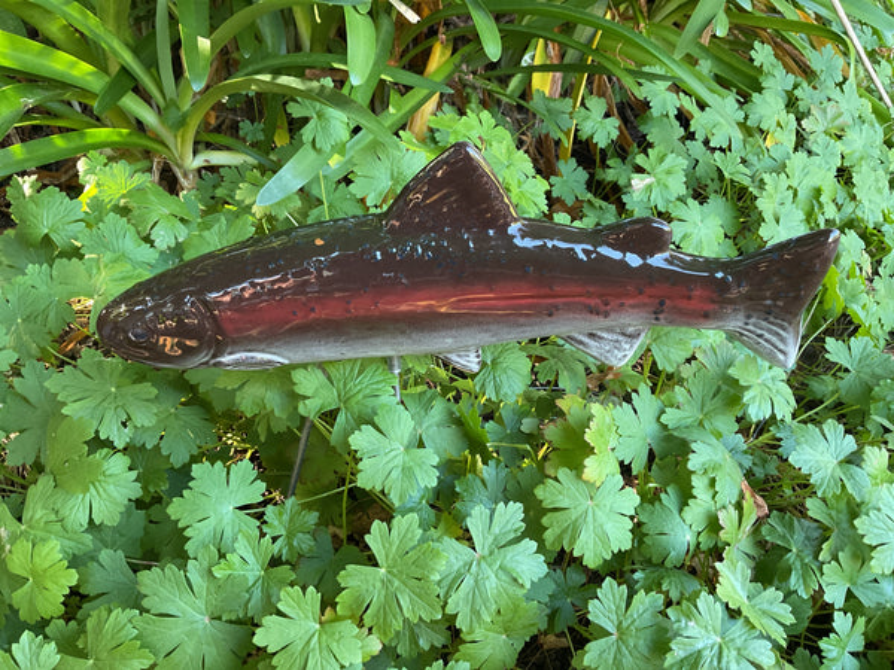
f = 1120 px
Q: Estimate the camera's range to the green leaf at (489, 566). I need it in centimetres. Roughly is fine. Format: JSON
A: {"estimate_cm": 67}
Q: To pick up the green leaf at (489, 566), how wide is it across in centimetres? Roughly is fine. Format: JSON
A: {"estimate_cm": 8}
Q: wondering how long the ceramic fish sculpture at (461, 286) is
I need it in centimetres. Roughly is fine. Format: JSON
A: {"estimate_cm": 41}
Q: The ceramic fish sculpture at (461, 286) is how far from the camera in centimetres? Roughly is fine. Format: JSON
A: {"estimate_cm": 63}
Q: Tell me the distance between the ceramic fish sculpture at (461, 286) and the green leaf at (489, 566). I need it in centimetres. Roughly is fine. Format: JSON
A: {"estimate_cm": 17}
